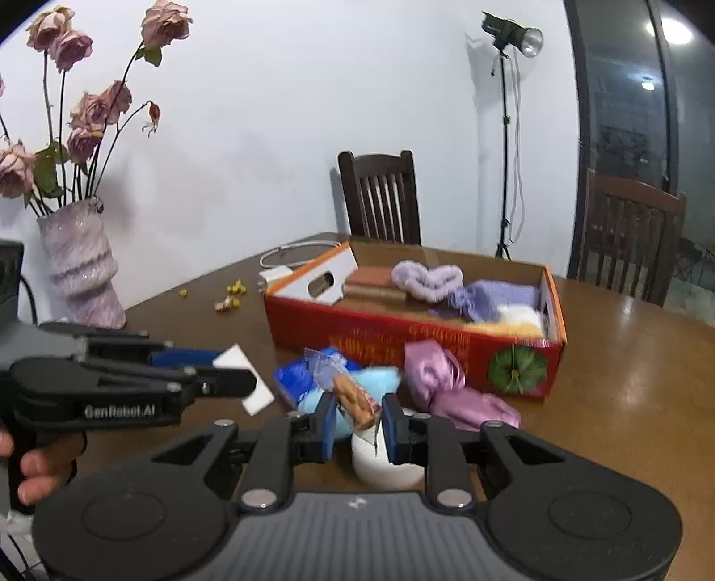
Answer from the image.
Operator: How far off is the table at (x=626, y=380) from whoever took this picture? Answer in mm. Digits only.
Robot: 293
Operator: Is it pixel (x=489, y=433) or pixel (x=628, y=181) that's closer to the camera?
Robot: pixel (x=489, y=433)
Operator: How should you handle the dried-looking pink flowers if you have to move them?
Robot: Gently, holding the vase upright.
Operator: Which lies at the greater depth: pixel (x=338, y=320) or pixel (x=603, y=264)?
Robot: pixel (x=603, y=264)
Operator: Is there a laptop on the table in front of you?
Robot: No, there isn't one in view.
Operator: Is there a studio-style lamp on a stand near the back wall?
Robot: Yes, it's on a tall black stand.
